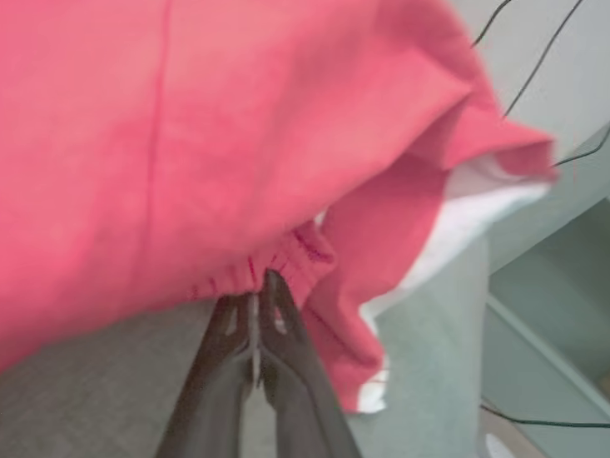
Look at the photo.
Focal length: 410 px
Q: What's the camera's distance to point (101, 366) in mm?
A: 108 millimetres
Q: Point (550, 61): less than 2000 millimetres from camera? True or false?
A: True
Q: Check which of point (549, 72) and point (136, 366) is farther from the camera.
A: Point (549, 72)
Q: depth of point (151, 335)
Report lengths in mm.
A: 125 millimetres
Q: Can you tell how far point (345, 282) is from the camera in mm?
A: 132 millimetres
